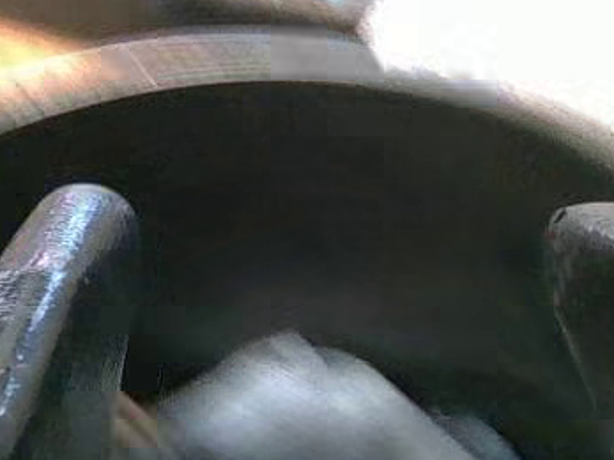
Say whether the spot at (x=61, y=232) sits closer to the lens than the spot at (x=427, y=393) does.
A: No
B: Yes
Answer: B
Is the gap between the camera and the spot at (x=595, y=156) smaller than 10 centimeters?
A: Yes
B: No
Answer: B
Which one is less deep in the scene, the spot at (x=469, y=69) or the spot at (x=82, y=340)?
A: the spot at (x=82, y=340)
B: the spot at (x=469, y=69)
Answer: A
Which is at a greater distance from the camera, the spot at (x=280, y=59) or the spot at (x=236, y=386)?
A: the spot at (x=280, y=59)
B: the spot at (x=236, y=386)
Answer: B
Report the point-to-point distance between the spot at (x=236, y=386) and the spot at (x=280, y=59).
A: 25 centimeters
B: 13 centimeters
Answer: B
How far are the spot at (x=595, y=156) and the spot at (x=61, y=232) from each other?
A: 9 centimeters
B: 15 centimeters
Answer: B
